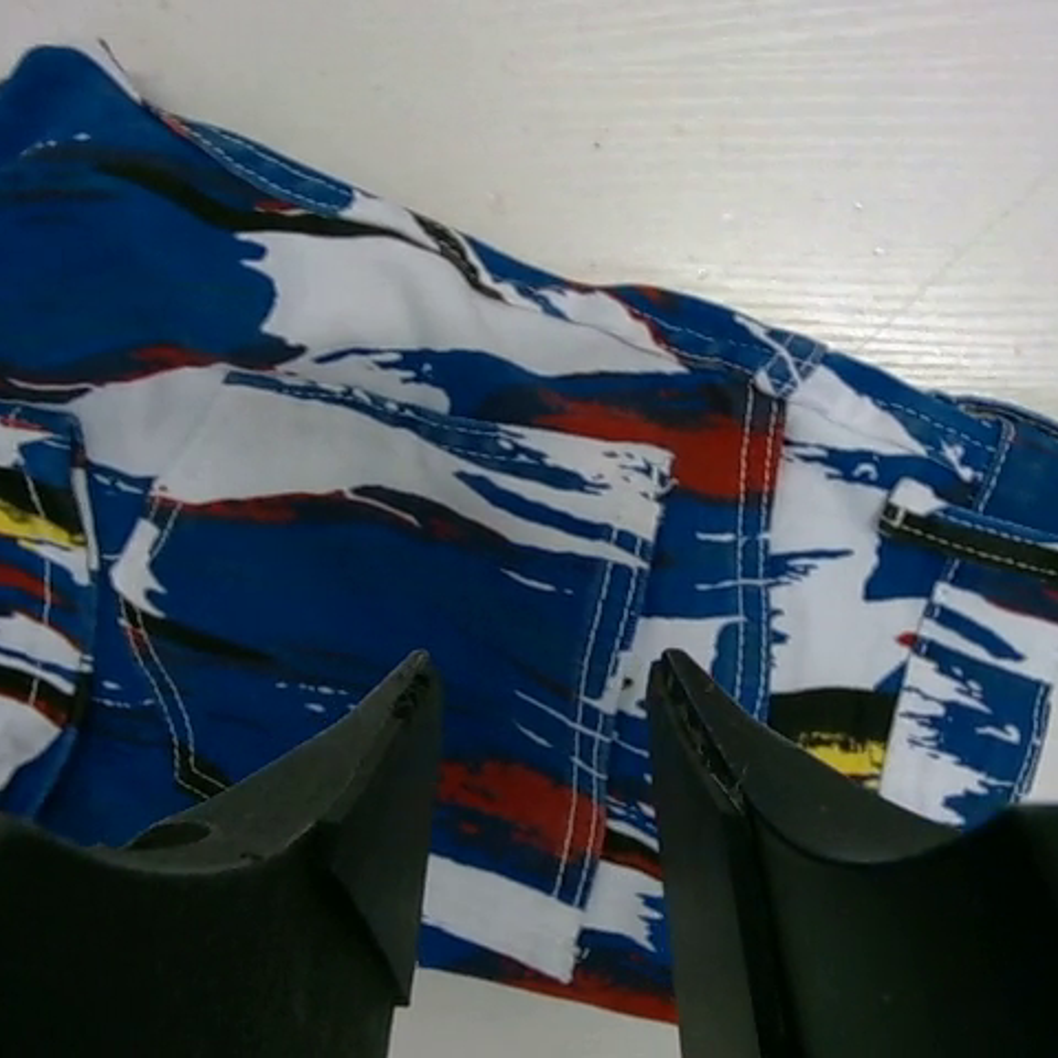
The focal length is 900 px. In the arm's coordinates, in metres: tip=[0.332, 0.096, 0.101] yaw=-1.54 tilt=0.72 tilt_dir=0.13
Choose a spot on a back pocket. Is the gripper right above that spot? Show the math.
Back pocket: at (428, 530)
Going straight down, the gripper lands at: (560, 600)
Gap right in the picture ~ -0.036 m
Gap up in the picture ~ 0.015 m
Picture right, in the arm's axes = (cos(yaw), sin(yaw)) = (cos(-1.54), sin(-1.54)) = (0.031, -1.000)
Picture up, in the arm's axes = (-sin(yaw), cos(yaw)) = (1.000, 0.031)
Move = gap right * picture right + gap up * picture up = -0.036 * (0.031, -1.000) + 0.015 * (1.000, 0.031) = (0.014, 0.036) m
Target = tip + move = (0.332, 0.096) + (0.014, 0.036) = (0.346, 0.132) m
Length of the move = sqrt(0.014**2 + 0.036**2) = 0.039 m
Lined up (within 0.02 m)? 0.039 >= 0.02, so no
